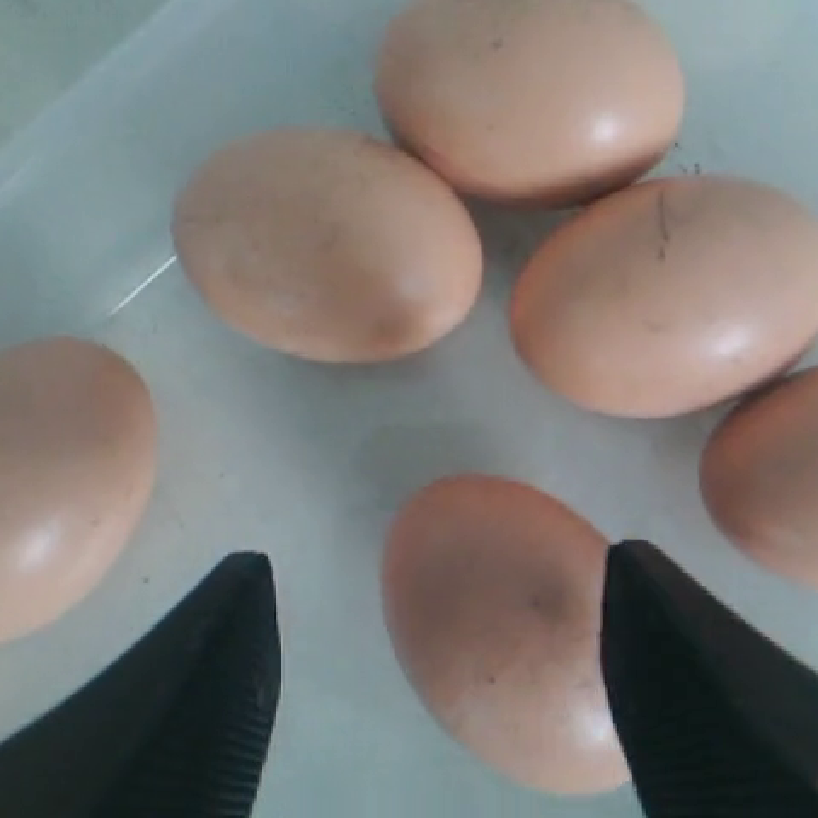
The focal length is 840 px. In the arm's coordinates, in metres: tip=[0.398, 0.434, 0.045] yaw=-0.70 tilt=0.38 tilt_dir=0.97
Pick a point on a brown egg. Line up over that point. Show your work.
Brown egg: at (23, 481)
Spot straight below the gripper: (438, 574)
Error right in the picture: about -0.072 m
Error up in the picture: about 0.015 m
Picture right, in the arm's axes = (cos(yaw), sin(yaw)) = (cos(-0.70), sin(-0.70)) = (0.765, -0.644)
Picture up, in the arm's axes = (-sin(yaw), cos(yaw)) = (0.644, 0.765)
Move = error right * picture right + error up * picture up = -0.072 * (0.765, -0.644) + 0.015 * (0.644, 0.765) = (-0.045, 0.058) m
Target = tip + move = (0.398, 0.434) + (-0.045, 0.058) = (0.353, 0.492) m
Length of the move = sqrt((-0.045)^2 + 0.058^2) = 0.073 m
Lined up to begin with (within 0.02 m)? 0.073 >= 0.02, so no
